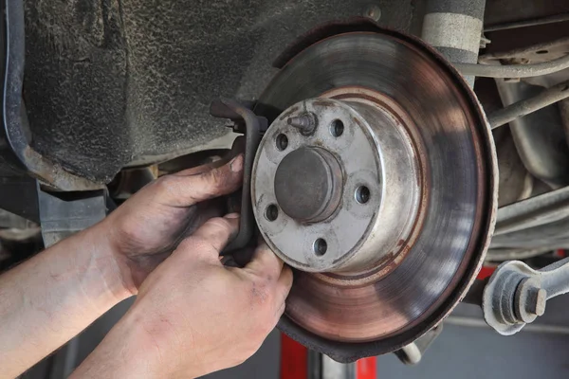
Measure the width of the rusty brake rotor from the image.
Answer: around 285 mm
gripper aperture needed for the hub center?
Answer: around 64 mm
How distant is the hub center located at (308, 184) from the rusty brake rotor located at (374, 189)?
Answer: around 55 mm
